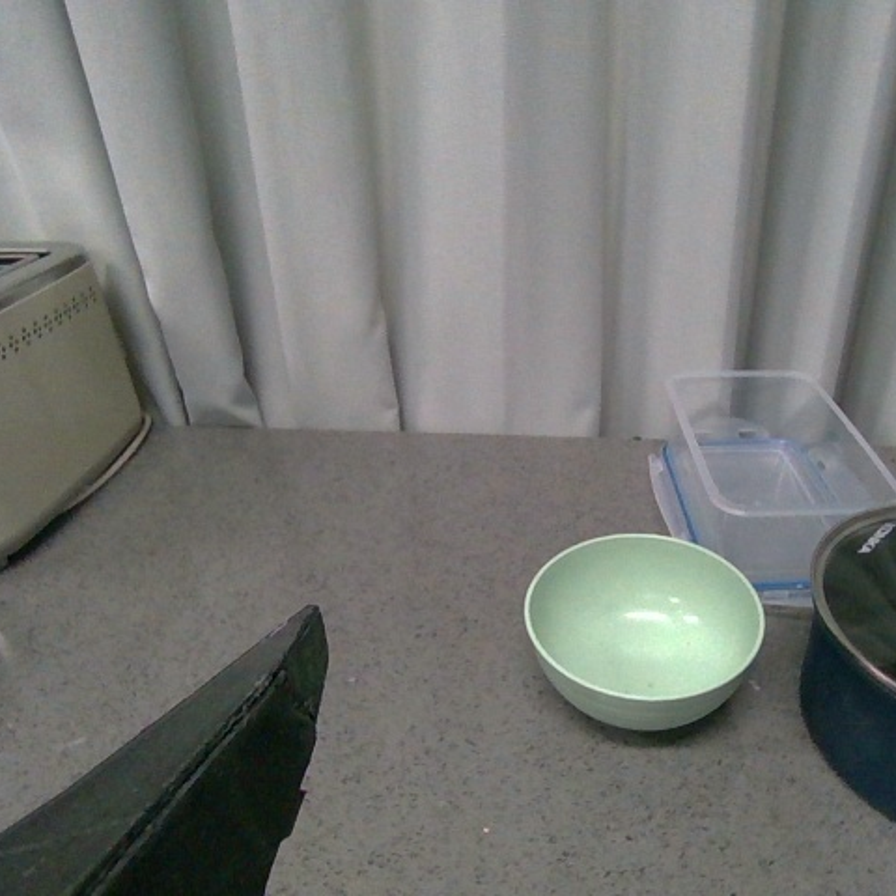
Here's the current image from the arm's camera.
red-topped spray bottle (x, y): red-topped spray bottle not visible
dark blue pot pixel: (883, 727)
